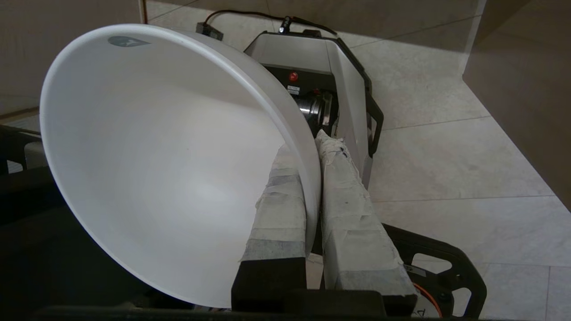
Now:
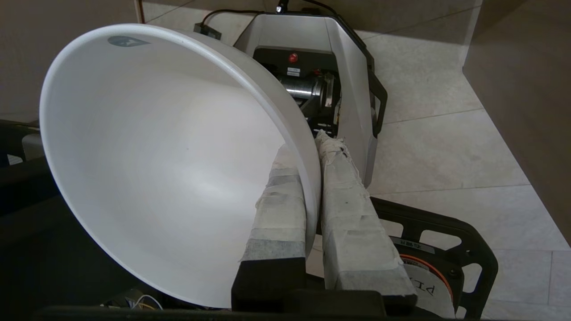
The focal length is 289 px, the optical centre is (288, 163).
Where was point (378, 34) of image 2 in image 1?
[379, 39]
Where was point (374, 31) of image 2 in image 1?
[375, 37]
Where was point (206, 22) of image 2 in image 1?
[208, 22]
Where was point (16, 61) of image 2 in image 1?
[12, 46]
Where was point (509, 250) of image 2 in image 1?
[506, 264]
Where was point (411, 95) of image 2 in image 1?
[411, 102]
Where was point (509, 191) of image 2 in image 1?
[506, 203]
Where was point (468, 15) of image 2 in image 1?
[469, 24]
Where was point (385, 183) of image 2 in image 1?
[382, 191]
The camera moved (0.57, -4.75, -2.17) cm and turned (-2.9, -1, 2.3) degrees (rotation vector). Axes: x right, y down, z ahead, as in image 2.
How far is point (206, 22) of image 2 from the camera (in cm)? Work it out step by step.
Match in image 1: (208, 22)
Lens distortion: small
Corrected for the turn = (208, 22) rotated by (2.9, 1, -2.3) degrees = (205, 8)
Parallax in y = 8 - 22 = -14 px
Pixels from centre = 8 - 163 = -155 px
Depth = (focal length · move down - pixels from centre · move ahead) / parallax = (289 · (-4.75) - (-155) · (-2.17)) / (-14) = (-1372.75 - 336.35) / (-14) = -1709.1 / (-14) = 122.1 cm
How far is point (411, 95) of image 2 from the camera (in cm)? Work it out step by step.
Match in image 1: (411, 102)
Lens distortion: small
Corrected for the turn = (411, 102) rotated by (2.9, 1, -2.3) degrees = (416, 81)
Parallax in y = 81 - 95 = -14 px
Pixels from centre = 81 - 163 = -82 px
Depth = (focal length · move down - pixels from centre · move ahead) / parallax = (289 · (-4.75) - (-82) · (-2.17)) / (-14) = (-1372.75 - 177.94) / (-14) = -1550.69 / (-14) = 110.8 cm
